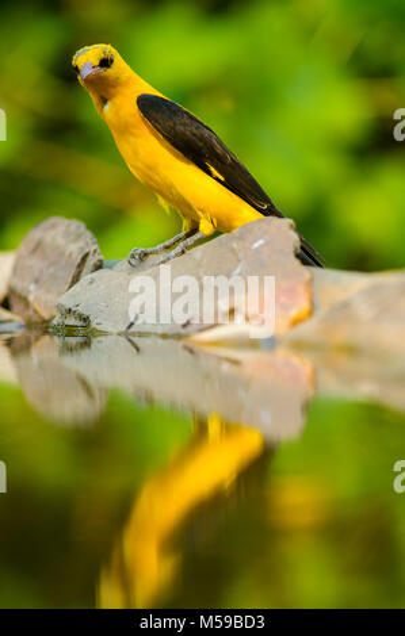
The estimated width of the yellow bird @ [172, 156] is 3.7 inches.
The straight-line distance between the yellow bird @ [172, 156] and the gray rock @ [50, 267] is 4.9 inches.
